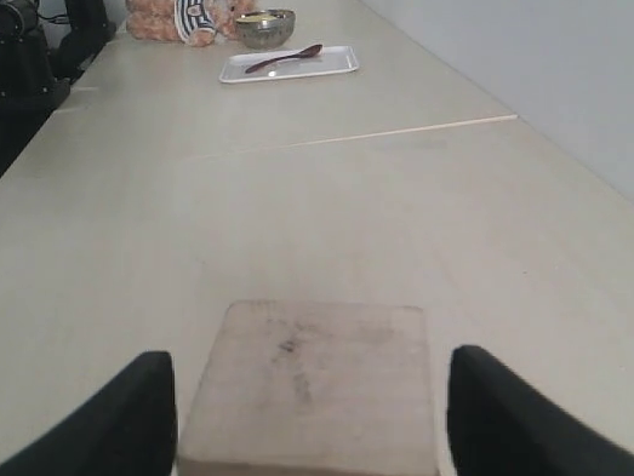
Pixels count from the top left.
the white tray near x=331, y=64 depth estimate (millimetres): 1169
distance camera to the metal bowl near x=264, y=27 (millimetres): 1358
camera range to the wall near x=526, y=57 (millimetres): 797
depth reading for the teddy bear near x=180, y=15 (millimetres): 1495
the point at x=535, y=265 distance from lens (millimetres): 539
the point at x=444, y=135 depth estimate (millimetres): 816
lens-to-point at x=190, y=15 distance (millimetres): 1486
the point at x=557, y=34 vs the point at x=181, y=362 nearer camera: point at x=181, y=362
